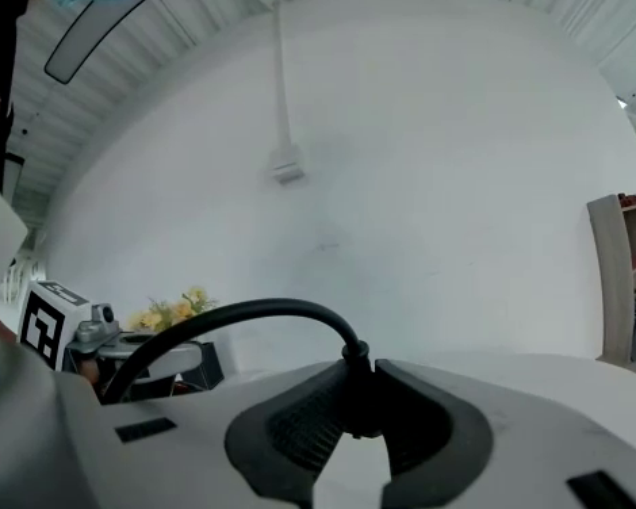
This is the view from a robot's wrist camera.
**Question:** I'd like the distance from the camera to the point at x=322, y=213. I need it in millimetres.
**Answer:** Somewhere near 592 millimetres.

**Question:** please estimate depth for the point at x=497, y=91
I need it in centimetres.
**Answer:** Around 47.4 centimetres.

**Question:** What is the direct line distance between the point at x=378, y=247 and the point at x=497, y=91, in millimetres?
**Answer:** 813 millimetres

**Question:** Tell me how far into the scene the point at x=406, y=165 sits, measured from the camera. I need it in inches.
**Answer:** That's 21.4 inches.

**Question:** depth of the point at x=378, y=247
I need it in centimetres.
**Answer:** About 54.3 centimetres.

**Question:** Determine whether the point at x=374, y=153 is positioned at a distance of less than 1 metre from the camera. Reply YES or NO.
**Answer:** YES

